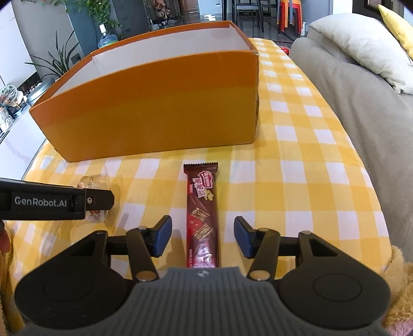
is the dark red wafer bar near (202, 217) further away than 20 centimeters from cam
no
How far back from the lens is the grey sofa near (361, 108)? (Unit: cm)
32.4 centimeters
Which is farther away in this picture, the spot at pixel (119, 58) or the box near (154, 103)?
the spot at pixel (119, 58)
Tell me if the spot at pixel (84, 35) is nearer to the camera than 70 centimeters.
no
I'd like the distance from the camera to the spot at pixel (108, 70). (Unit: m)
0.335 meters
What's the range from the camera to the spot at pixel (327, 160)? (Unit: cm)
19.6 centimeters
